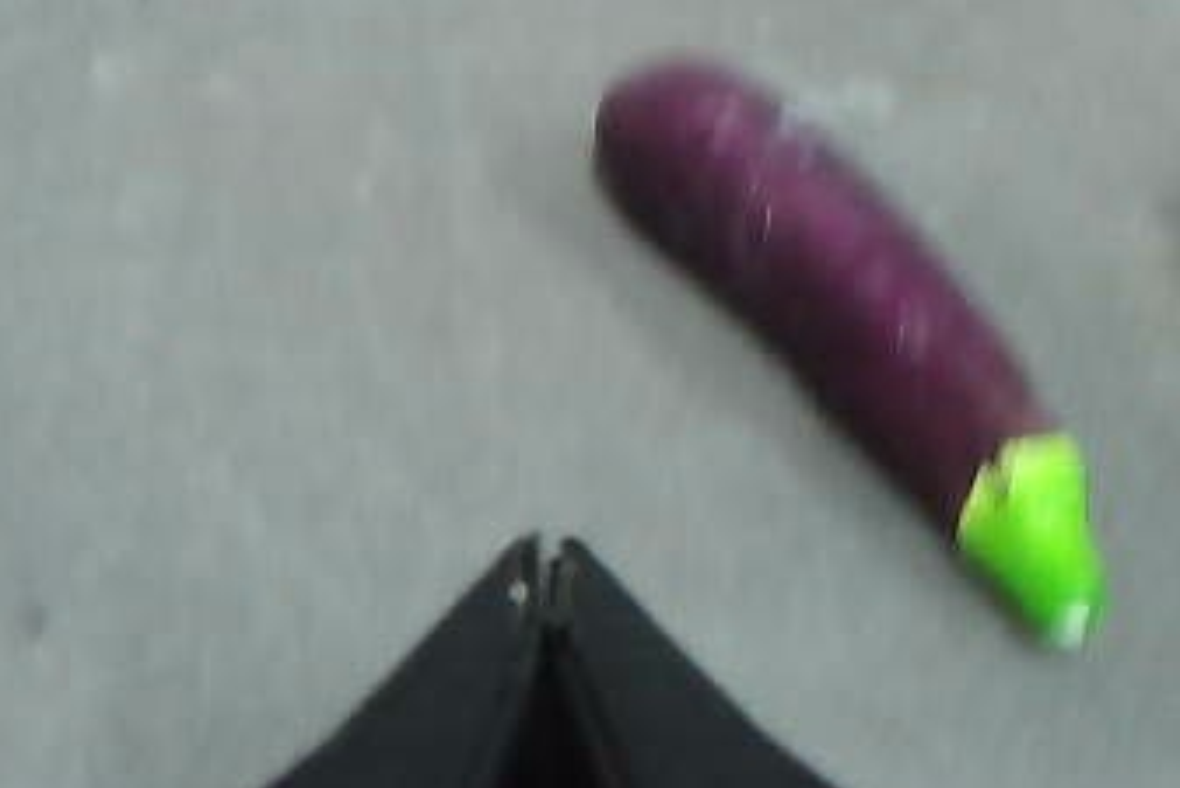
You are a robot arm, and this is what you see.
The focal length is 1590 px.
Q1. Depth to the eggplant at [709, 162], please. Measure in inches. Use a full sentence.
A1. Looking through the camera, the eggplant at [709, 162] is about 13.7 inches away.

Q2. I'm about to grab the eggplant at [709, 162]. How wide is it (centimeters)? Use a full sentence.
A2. To grasp the eggplant at [709, 162], the gripper must open about 3.7 centimeters.

